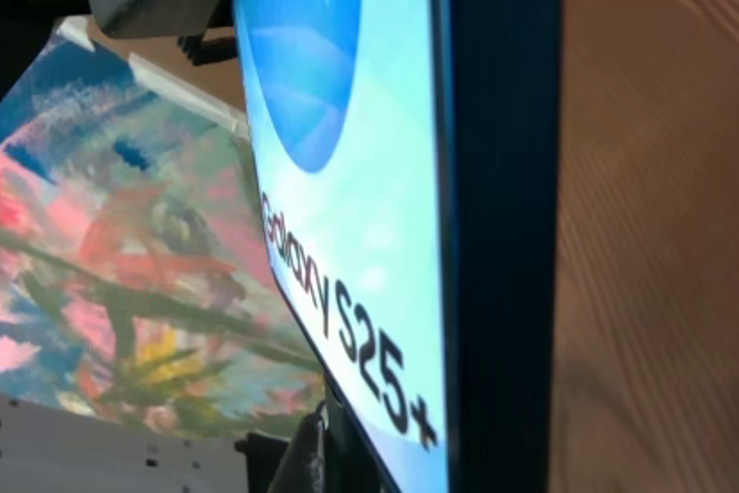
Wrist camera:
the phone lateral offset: right 4 mm
